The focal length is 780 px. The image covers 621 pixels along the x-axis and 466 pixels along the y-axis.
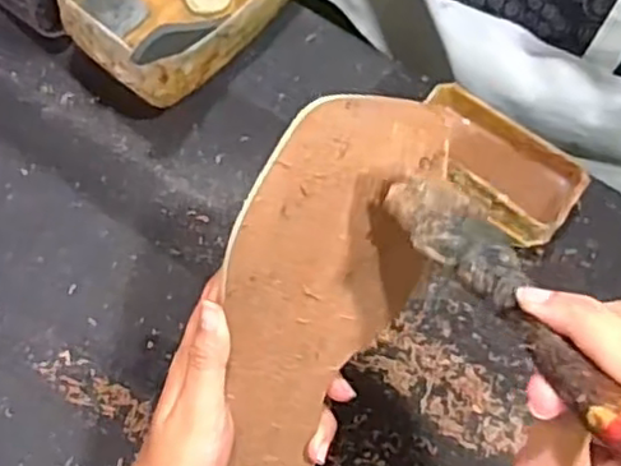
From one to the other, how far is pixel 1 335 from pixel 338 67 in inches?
12.74

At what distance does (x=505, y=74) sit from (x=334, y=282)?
0.493 metres

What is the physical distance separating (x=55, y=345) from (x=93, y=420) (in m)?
0.060

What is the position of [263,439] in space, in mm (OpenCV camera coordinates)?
(-24, 102, 373)

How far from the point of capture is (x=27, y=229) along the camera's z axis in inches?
21.32

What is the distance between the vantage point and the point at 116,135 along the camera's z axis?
620mm

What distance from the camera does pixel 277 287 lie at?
1.128 feet

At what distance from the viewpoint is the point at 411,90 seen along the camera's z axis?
0.627 metres

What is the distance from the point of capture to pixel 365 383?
0.516m

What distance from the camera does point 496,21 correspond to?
0.739 m

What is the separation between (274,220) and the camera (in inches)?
13.10

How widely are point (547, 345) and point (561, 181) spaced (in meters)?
0.351

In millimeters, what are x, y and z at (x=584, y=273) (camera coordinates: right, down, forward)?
(194, 31, 568)

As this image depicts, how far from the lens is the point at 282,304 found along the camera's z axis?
0.347 m

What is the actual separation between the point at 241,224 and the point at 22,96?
0.373 meters

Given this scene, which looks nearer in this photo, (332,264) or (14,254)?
(332,264)

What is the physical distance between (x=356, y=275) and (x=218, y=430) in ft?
0.309

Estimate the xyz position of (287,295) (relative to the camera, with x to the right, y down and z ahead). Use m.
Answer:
(-0.011, 0.028, 0.345)

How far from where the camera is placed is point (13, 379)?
496 mm
